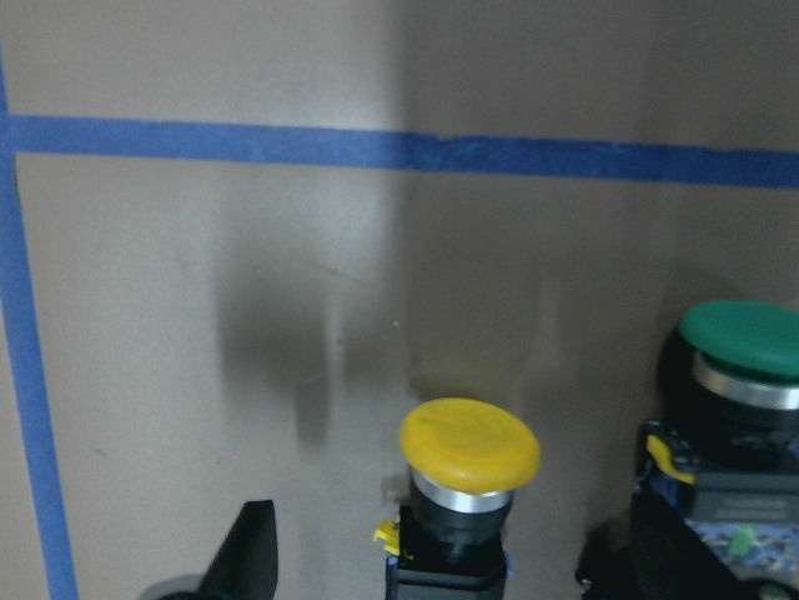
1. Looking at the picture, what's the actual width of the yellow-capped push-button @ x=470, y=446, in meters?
The breadth of the yellow-capped push-button @ x=470, y=446 is about 0.038 m.
